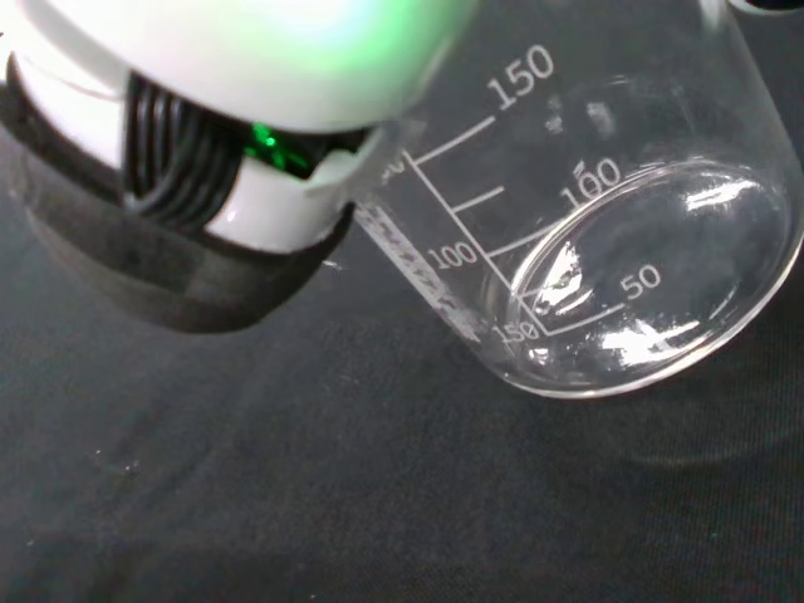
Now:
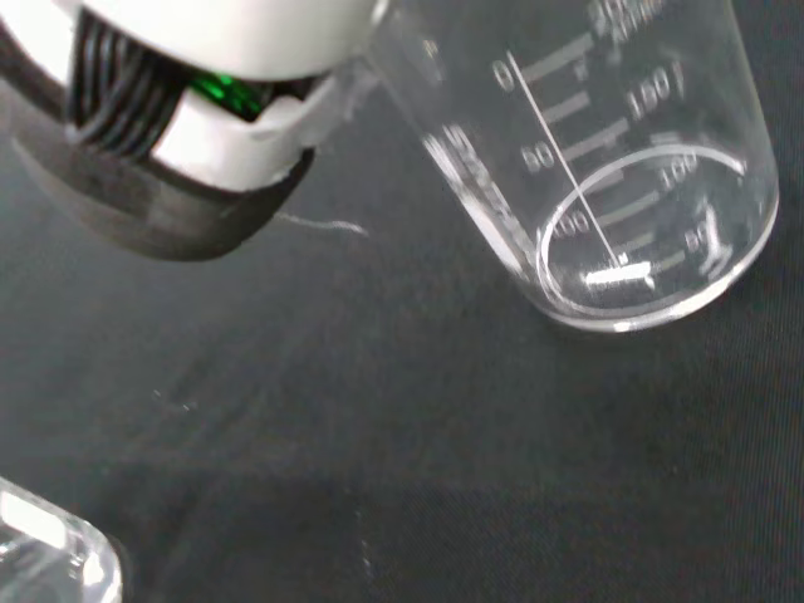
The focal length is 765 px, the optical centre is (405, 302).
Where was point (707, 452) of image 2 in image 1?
[753, 515]
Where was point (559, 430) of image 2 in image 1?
[562, 488]
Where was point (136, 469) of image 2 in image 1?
[63, 541]
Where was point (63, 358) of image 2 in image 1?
[3, 416]
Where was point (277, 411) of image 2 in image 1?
[227, 471]
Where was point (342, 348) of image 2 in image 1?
[307, 397]
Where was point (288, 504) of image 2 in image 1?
[231, 584]
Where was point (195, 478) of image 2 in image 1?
[127, 551]
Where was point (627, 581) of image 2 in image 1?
out of view
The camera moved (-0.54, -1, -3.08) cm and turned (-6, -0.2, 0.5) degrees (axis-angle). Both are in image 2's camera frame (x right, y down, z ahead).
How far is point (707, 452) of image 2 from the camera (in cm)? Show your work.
In image 1: (753, 515)
Lens distortion: small
Corrected for the turn = (753, 515) rotated by (6, 0.2, -0.5) degrees = (750, 428)
Parallax in x = 750 - 707 = 43 px
Pixels from centre = 750 - 405 = 345 px
Depth = (focal length * move right - pixels from centre * move ahead) / parallax = (765 * (-0.54) - 345 * (-3.08)) / 43 = (-413.1 - (-1062.6)) / 43 = 649.5 / 43 = 15.1 cm
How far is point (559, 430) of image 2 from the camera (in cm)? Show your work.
In image 1: (562, 488)
Lens distortion: small
Corrected for the turn = (562, 488) rotated by (6, 0.2, -0.5) degrees = (563, 404)
Parallax in y = 404 - 430 = -26 px
Pixels from centre = 404 - 302 = 102 px
Depth = (focal length * move down - pixels from centre * move ahead) / parallax = (765 * (-1) - 102 * (-3.08)) / (-26) = (-765 - (-314.16)) / (-26) = -450.84 / (-26) = 17.3 cm
